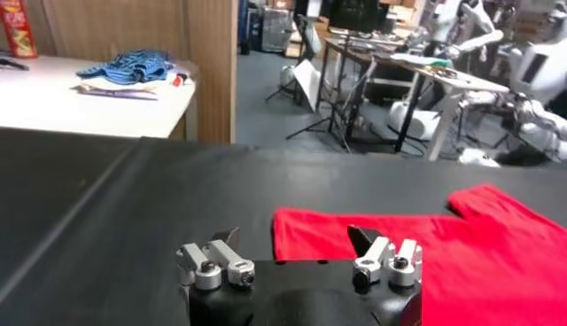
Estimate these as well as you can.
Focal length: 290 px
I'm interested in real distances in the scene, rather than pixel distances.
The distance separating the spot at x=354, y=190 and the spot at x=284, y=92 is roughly 333.0 centimetres.
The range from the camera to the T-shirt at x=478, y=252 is 39.4 centimetres.
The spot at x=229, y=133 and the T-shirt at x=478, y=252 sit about 82.5 centimetres from each other.
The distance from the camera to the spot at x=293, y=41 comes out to 563.5 centimetres.
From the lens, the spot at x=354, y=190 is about 50.8 centimetres away.
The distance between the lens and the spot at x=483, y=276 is 35.2 centimetres.
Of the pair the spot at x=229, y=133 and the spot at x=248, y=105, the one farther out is the spot at x=248, y=105.
